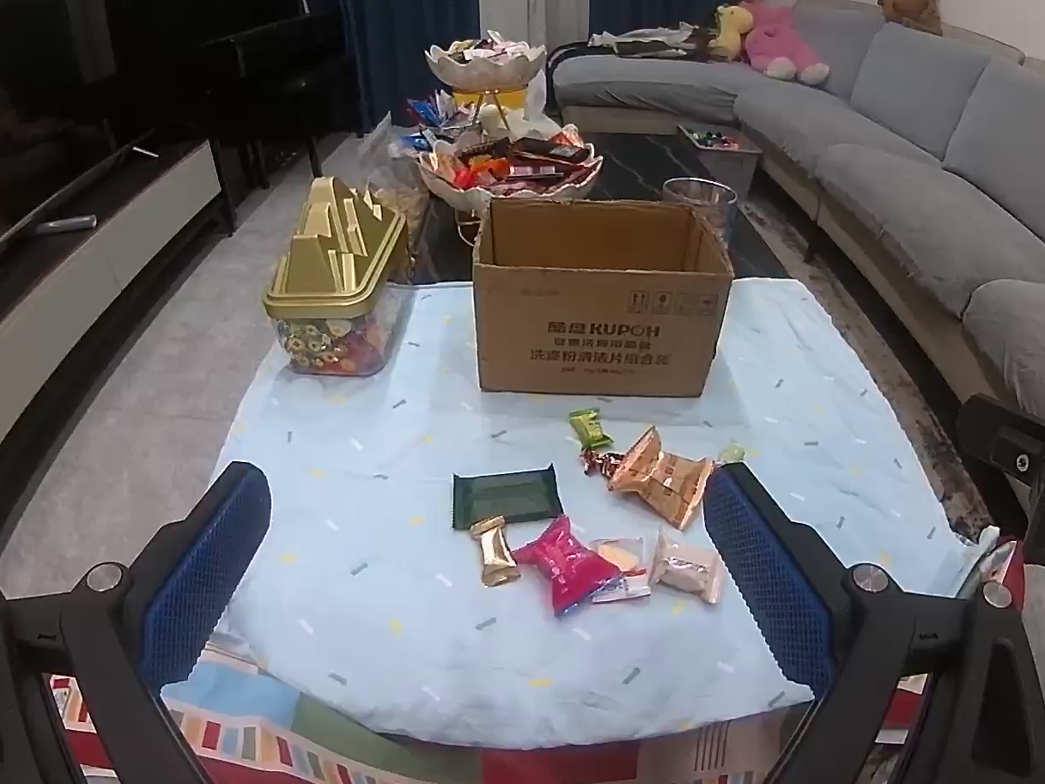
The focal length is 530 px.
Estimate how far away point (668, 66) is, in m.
1.95
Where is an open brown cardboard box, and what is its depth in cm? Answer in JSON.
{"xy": [598, 295], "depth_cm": 44.9}
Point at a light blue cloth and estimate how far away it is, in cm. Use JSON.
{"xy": [356, 507], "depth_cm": 42.7}
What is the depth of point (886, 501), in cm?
37.2
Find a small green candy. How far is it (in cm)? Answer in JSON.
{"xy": [588, 428], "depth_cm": 47.5}
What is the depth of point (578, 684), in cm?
29.4
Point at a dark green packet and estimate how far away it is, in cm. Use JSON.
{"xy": [505, 496], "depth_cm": 42.4}
